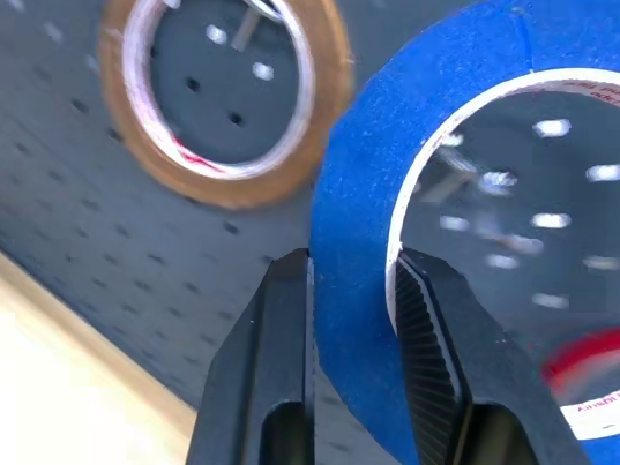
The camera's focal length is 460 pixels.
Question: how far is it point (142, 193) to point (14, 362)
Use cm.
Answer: 13.4 cm

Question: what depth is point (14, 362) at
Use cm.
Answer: 26.3 cm

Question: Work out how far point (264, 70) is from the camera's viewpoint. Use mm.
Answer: 171 mm

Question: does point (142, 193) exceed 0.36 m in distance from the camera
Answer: Nope

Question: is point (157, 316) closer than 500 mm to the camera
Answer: Yep

